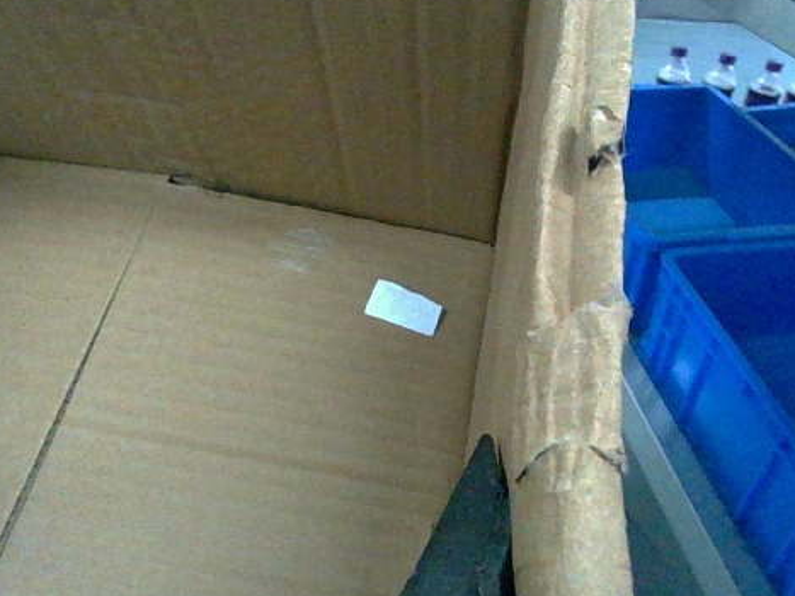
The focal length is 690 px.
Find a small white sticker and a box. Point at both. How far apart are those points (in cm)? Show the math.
Small white sticker: pixel (392, 303), depth ≈ 29.1 cm
Box: pixel (181, 465), depth ≈ 25.1 cm
Difference in the image plane ≈ 9.5 cm
Depth difference = 29.1 - 25.1 = 4.0 cm
Straight-line distance = sqrt(difference in the image plane^2 + depth difference^2) = sqrt(9.5^2 + 4.0^2) = 10.3 cm
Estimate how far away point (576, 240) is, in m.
0.09
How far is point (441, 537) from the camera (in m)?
0.07
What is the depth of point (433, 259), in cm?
30.4
